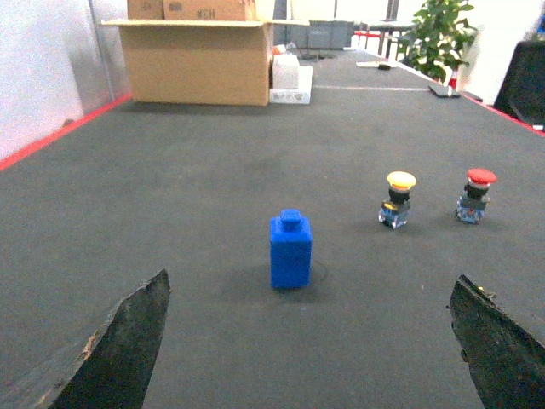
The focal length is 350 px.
Looking at this photo, is pixel <110, 282> farther from the camera than pixel <219, 365>? (yes/no) Answer: Yes.
What's the camera depth reading for pixel <253, 76>? (Unit: centimetres) A rough figure will do. Answer: Maybe 110 cm.
depth check: pixel <421, 213> vs pixel <56, 279>, which is farther Answer: The farther one is pixel <421, 213>.
distance camera pixel <156, 201>
(Unit: centimetres) A rough figure will do. Answer: 59 cm from the camera.
Give me the depth of pixel <350, 346>. (Unit: centimetres) A rough figure will do. Answer: Somewhere near 34 cm.
